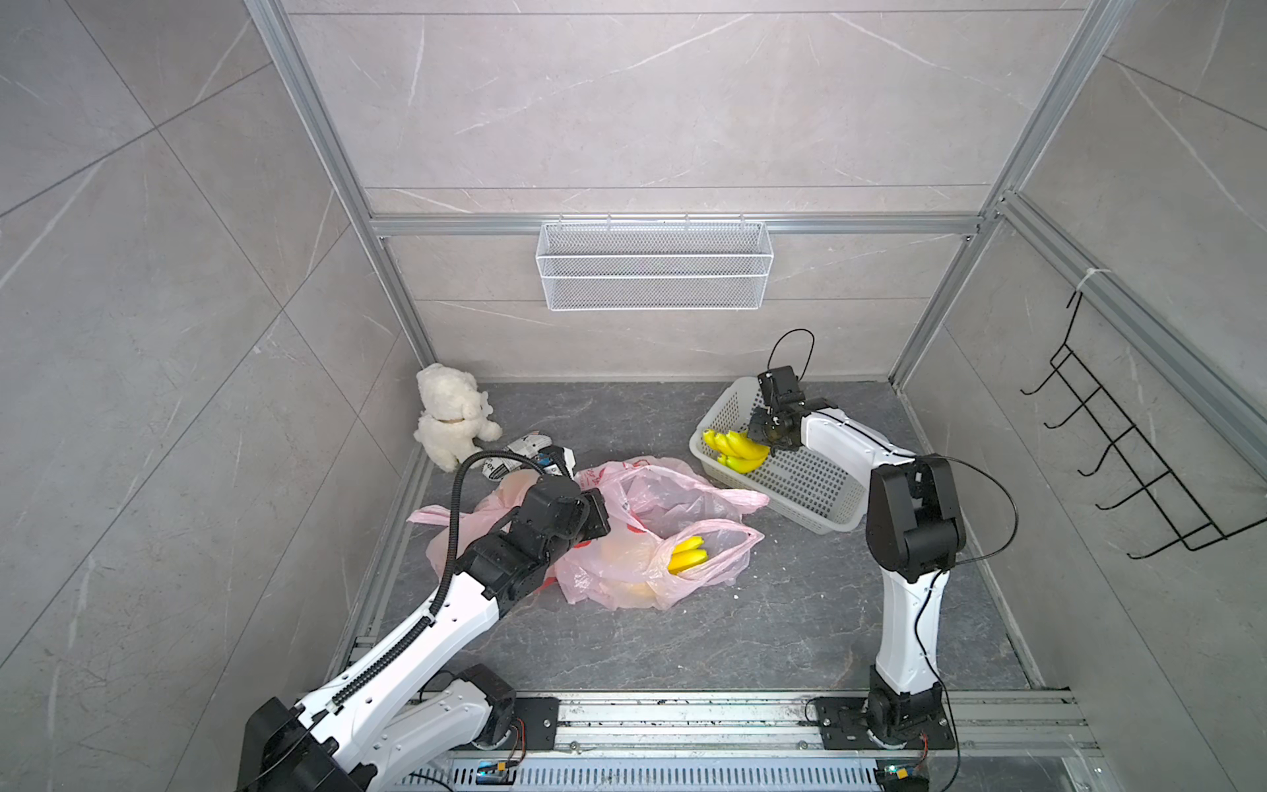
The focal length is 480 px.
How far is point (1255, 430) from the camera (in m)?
0.519
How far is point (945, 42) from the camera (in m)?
0.740
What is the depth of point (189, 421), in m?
0.596
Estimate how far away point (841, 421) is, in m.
0.700
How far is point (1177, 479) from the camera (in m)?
0.614
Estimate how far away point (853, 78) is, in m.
0.767
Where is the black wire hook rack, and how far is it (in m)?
(1145, 477), 0.659 m
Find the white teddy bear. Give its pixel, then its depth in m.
(454, 424), 0.997 m
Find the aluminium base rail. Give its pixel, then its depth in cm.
(633, 741), 74.2 cm
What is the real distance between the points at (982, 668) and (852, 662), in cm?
21.4
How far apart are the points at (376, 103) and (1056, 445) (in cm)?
126.9
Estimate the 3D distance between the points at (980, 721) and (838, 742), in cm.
24.1
